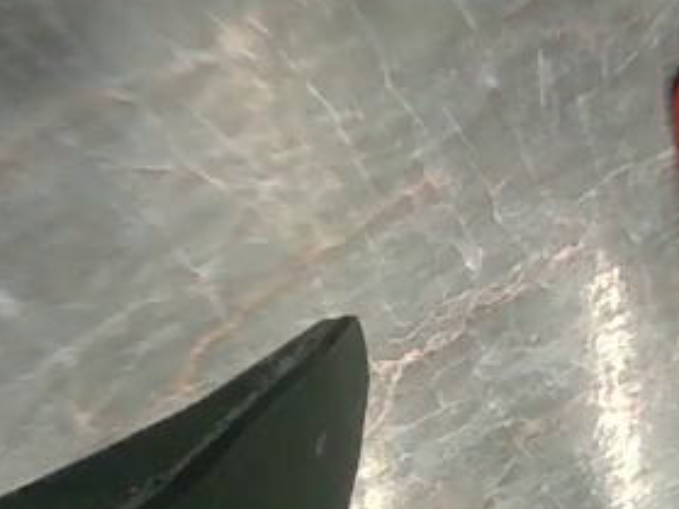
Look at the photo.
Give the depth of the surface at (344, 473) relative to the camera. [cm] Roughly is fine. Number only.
14
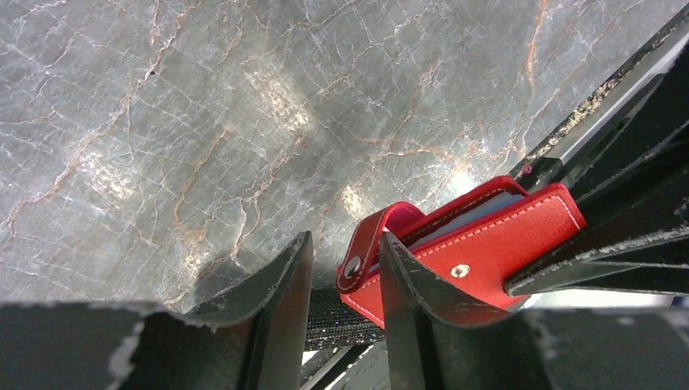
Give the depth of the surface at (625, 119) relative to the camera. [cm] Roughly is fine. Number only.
36
